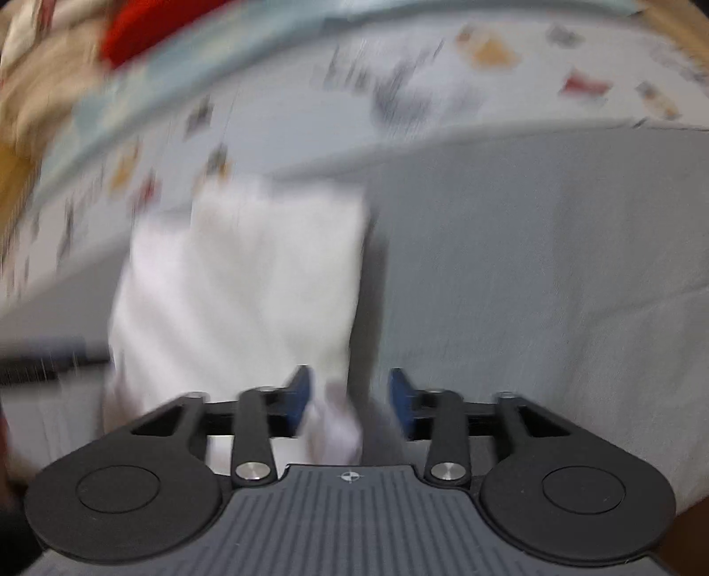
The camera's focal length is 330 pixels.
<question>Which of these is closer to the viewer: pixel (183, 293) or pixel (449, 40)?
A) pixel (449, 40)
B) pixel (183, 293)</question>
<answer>B) pixel (183, 293)</answer>
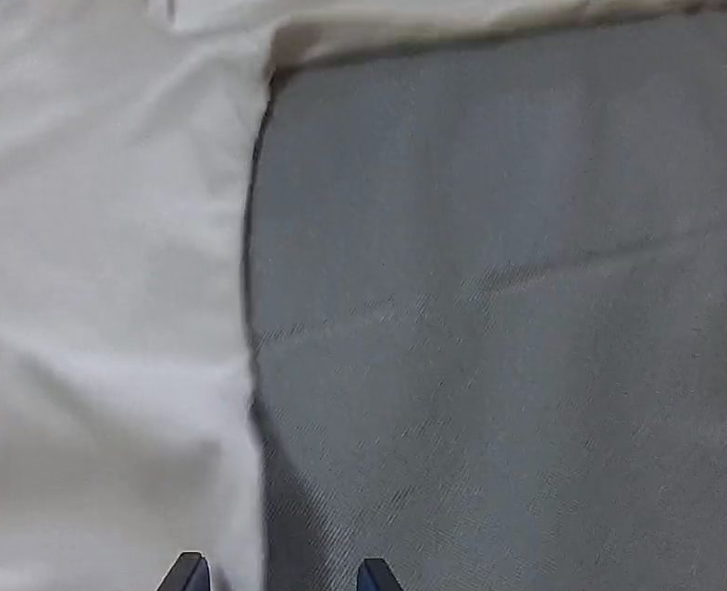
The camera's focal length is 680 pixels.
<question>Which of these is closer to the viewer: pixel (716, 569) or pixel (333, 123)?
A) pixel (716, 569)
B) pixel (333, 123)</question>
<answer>A) pixel (716, 569)</answer>
